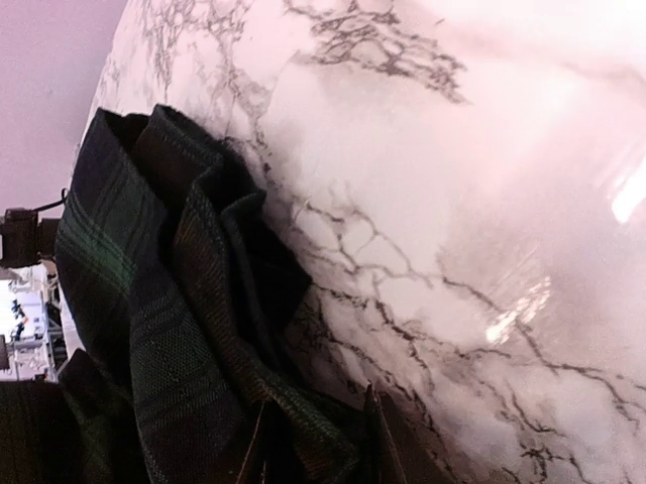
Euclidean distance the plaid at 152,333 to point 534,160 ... 4.9 inches
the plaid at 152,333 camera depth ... 4.3 inches
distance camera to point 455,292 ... 3.2 inches
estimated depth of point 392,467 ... 2.5 inches
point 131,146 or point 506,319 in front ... Point 506,319
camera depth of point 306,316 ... 4.6 inches
